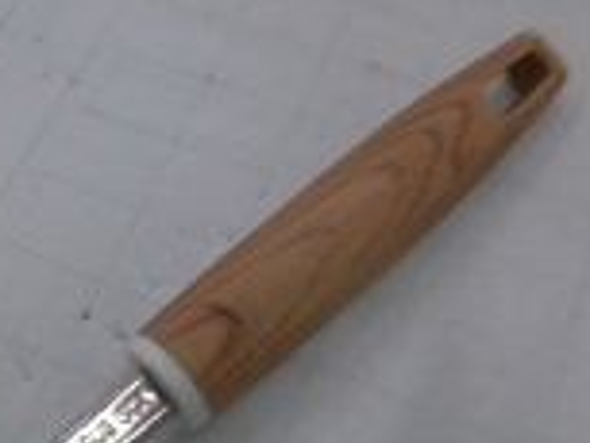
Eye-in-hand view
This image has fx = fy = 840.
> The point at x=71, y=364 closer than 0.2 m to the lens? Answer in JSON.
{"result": true}
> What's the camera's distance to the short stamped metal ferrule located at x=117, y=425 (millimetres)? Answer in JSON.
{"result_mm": 152}
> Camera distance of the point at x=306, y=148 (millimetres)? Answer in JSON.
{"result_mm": 197}
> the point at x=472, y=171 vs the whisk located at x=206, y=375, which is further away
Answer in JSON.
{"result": "point at x=472, y=171"}
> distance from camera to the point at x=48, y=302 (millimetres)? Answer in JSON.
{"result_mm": 171}
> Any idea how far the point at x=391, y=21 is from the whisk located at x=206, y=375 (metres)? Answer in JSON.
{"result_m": 0.115}
